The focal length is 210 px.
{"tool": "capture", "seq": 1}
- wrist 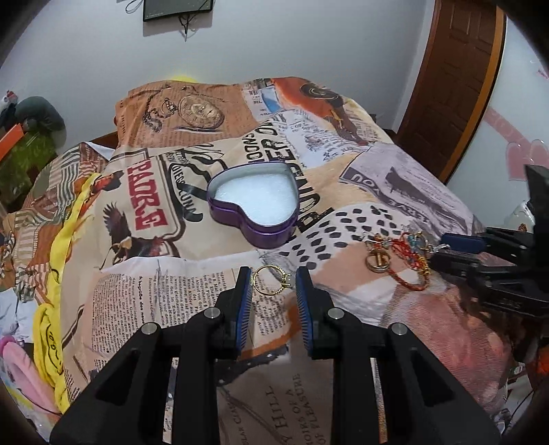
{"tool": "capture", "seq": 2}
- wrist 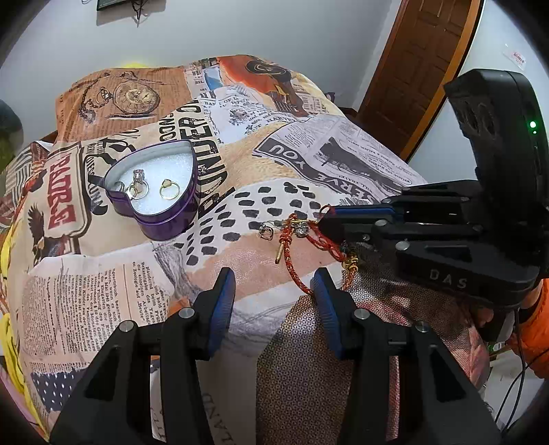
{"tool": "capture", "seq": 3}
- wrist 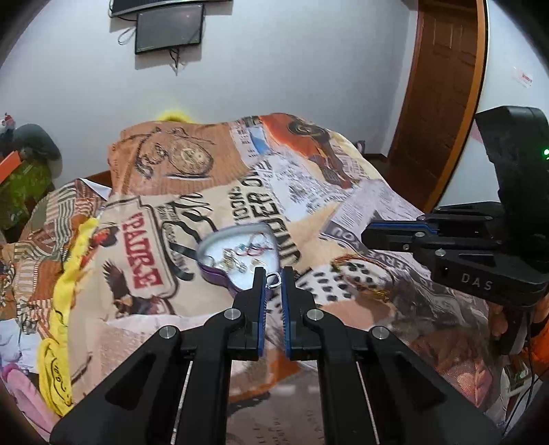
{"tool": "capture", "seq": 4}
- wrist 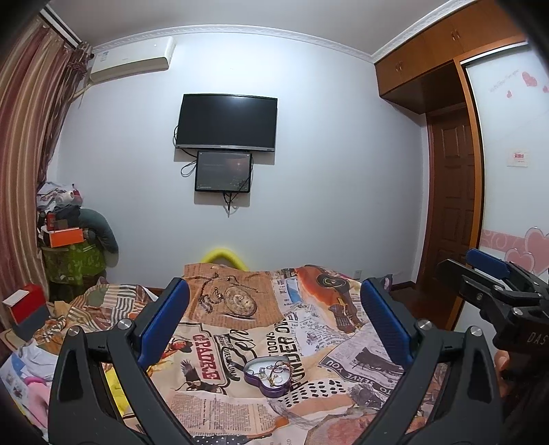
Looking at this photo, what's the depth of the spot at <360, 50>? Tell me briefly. Somewhere near 1478 millimeters.
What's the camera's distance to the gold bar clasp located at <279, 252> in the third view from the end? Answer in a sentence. The camera is 133 millimeters from the gold bar clasp located at <279, 252> in the third view from the end.
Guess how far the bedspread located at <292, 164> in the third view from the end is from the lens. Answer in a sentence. The depth is 201 millimeters.
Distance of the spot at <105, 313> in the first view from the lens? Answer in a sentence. The camera is 132 millimeters from the spot at <105, 313> in the first view.
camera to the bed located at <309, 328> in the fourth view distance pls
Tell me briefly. 539 millimeters.
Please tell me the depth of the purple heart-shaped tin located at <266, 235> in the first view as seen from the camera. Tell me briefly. Around 195 millimeters.
